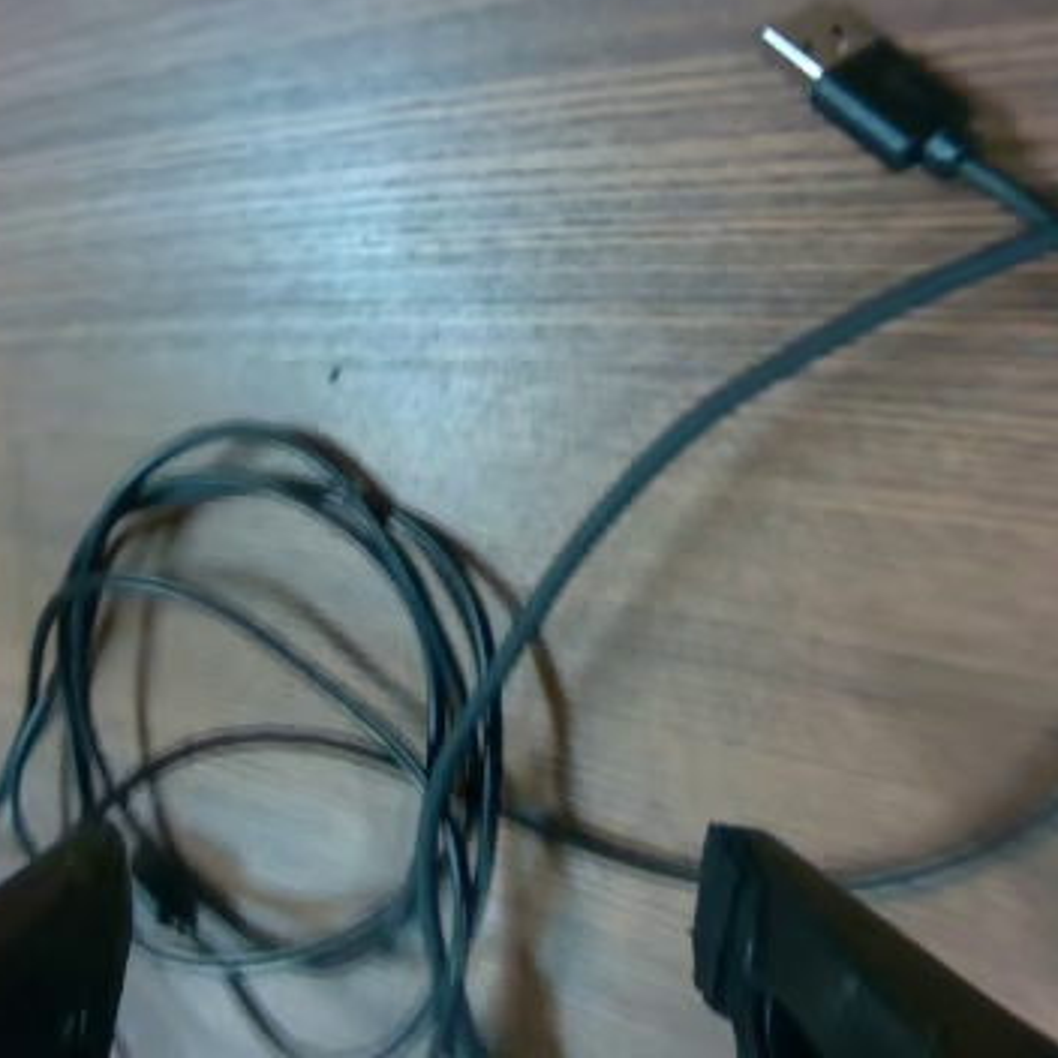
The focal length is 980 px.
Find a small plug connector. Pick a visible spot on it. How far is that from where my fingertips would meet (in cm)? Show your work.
Where the fingertips would meet: at (426, 872), depth ≈ 9.5 cm
Small plug connector: at (903, 112), depth ≈ 13.6 cm
Forward = object depth − fingertip depth = 13.6 − 9.5 = 4.1 cm
Right of the fingertips ≈ 6.7 cm
Down from the fingertips ≈ -9.1 cm
Distance = √(forward² + right² + down²) = √(4.1² + 6.7² + (-9.1)²) = 12.0 cm
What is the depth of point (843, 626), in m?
0.156
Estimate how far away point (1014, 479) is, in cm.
14.1
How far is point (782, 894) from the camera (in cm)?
7.9
